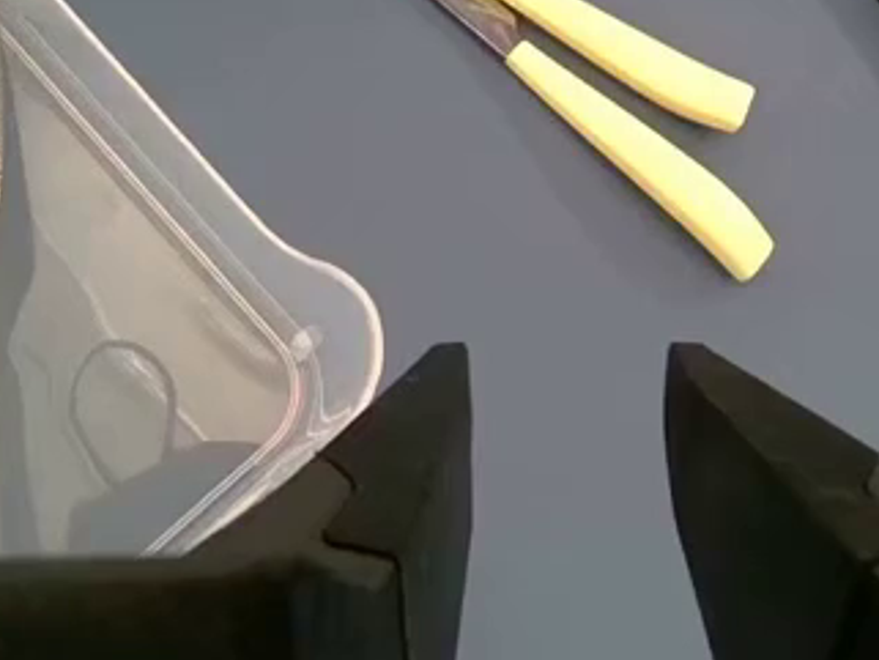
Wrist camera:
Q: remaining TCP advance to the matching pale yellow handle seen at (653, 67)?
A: Looks like 21.4 cm.
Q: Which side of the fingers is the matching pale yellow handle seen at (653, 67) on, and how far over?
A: For the matching pale yellow handle seen at (653, 67): 4.7 cm right.
